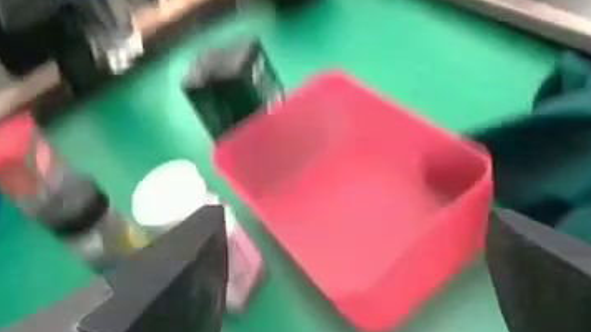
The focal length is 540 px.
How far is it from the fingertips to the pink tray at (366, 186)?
32.1 cm

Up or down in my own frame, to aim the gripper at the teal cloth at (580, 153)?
down

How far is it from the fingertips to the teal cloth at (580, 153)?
24.6 cm

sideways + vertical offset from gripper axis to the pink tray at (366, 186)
right by 3.5 cm, down by 13.1 cm

